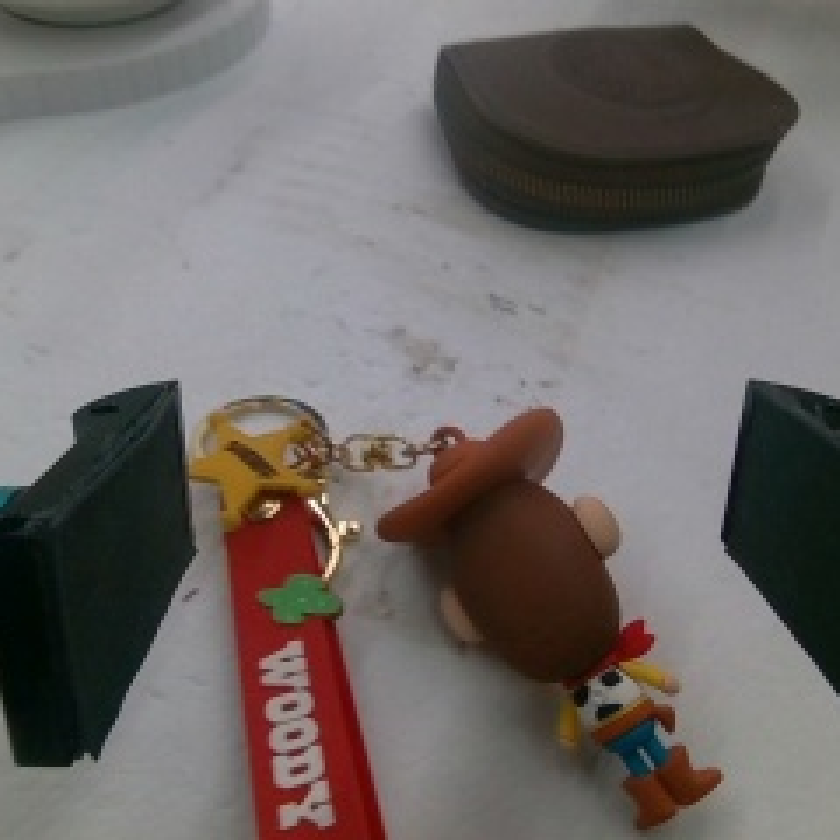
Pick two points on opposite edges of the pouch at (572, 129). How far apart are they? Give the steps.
True size ≈ 10.7 cm
Opposite edges: (447, 136), (797, 119)
Size in pixels = √((797 − 447)² + (136 − 119)²) = 350 px
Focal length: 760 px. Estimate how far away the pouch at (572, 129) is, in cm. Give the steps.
Distance from the camera = focal length × true size ÷ size in pixels = 760 × 10.7 ÷ 350 = 23.2 cm
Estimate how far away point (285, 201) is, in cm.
23.7
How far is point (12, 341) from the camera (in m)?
0.188
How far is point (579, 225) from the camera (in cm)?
23.1
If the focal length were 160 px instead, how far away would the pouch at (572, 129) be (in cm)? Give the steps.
Distance from the camera = focal length × true size ÷ size in pixels = 160 × 10.7 ÷ 350 = 4.9 cm
